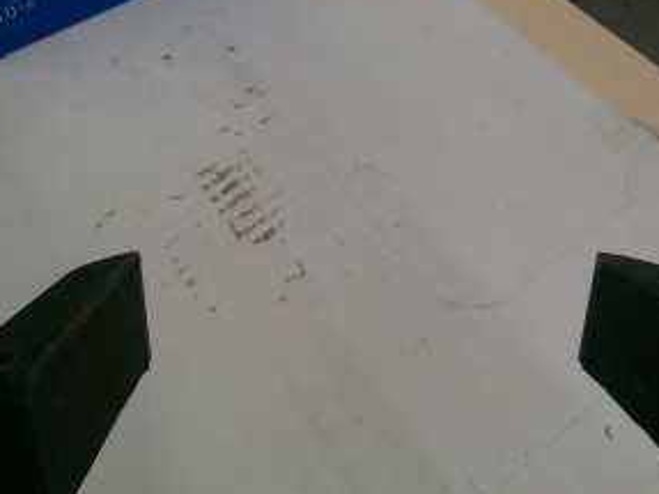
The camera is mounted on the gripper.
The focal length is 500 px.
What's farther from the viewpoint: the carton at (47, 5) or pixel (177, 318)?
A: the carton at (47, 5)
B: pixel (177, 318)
A
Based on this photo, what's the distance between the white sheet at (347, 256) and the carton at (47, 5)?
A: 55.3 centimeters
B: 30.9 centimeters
B
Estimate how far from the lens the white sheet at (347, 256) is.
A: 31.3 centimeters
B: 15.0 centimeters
A
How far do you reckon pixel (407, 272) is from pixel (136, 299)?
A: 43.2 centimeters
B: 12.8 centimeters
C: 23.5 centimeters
C
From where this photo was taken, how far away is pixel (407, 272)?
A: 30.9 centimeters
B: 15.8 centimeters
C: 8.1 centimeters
A
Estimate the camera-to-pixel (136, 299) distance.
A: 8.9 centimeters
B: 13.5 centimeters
A
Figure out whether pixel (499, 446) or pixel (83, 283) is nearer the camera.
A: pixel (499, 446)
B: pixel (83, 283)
B
